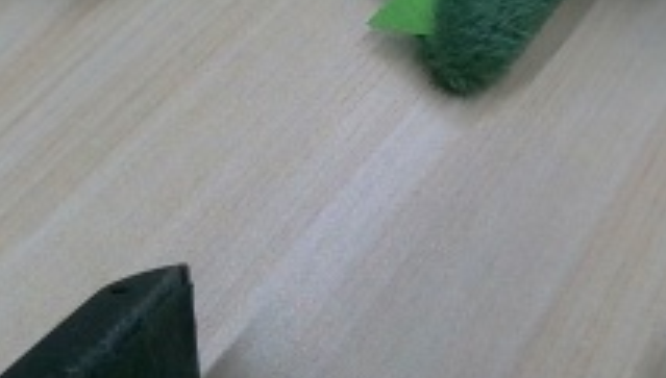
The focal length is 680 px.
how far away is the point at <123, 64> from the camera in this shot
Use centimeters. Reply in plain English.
It's about 14.4 cm away.

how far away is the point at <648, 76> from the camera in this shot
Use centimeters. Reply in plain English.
It's about 13.1 cm away.

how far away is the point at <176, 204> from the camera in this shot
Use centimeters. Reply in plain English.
It's about 12.4 cm away.

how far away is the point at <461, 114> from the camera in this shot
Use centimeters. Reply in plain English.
It's about 13.0 cm away.

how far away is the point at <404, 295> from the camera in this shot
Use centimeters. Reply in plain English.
It's about 11.0 cm away.

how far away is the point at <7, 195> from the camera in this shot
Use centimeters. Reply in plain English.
It's about 12.8 cm away.

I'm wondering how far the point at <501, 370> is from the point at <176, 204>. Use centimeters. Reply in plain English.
My estimate is 6.3 cm.

